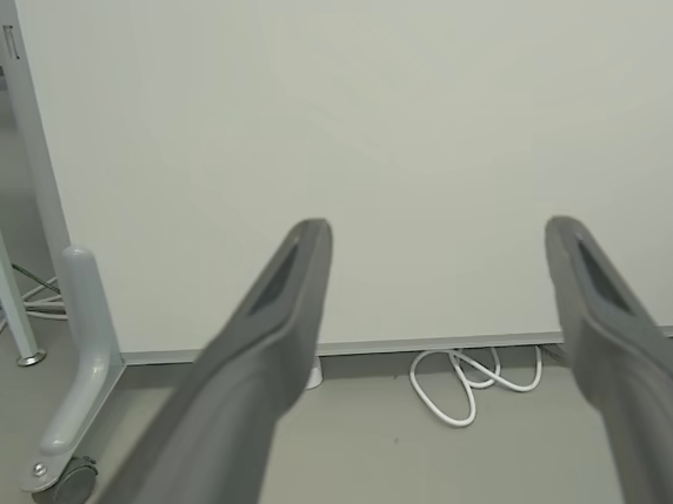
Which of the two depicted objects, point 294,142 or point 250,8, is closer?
point 250,8

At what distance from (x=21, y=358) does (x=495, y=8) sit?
88.0 centimetres

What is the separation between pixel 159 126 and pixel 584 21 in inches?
19.83

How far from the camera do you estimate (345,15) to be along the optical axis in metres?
0.620

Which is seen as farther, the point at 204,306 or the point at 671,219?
the point at 204,306

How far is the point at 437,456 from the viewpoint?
29.63 inches

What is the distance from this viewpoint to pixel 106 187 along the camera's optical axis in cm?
75.0

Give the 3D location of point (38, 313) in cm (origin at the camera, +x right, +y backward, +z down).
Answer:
(-51.0, -113.2, 10.2)

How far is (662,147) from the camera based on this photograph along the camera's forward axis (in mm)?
659

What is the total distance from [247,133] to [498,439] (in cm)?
50.6

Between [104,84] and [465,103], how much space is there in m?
0.407

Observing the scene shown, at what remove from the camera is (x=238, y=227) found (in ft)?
2.504

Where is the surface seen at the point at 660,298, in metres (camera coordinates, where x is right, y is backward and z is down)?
(0.466, -0.771, 0.073)

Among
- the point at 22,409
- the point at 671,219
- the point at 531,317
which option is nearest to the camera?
the point at 671,219

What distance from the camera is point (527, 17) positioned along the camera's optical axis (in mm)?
599

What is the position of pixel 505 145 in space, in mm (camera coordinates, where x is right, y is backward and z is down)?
(206, -677, -131)

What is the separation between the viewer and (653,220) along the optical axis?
712 millimetres

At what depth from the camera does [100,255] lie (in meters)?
0.800

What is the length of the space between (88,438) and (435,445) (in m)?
0.453

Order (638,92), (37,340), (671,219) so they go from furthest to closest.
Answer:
(37,340) → (671,219) → (638,92)

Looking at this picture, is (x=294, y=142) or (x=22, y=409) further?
(x=22, y=409)

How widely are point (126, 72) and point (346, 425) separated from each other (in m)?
0.520

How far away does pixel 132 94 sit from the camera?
68.9 cm
